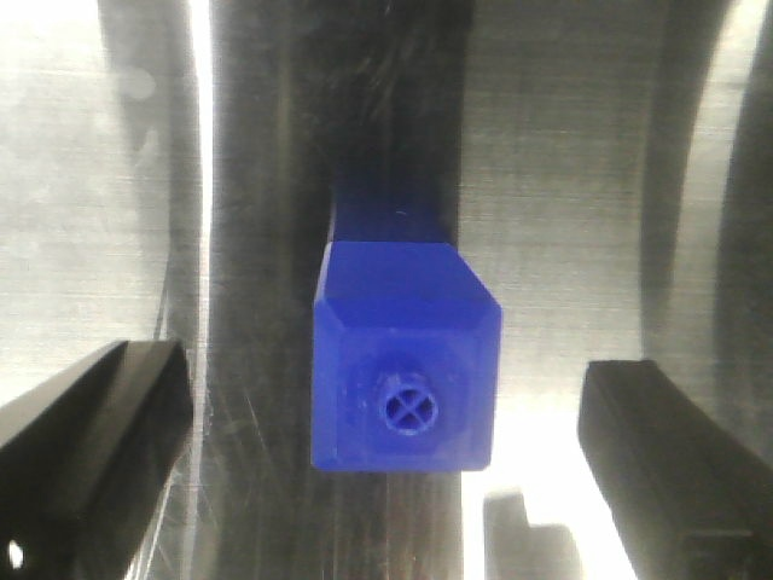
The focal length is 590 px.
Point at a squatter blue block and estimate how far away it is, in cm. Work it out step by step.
Location: (406, 320)
Edge pixels: (315, 352), (498, 355)
Size in the image = √((498 - 315)² + (355 - 352)²) = 183 px
Real size ≈ 4.3 cm
Depth = focal length · real size / size in the image = 590 · 4.3 / 183 = 13.9 cm
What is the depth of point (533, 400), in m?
0.22
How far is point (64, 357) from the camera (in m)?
0.21
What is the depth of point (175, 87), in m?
0.19
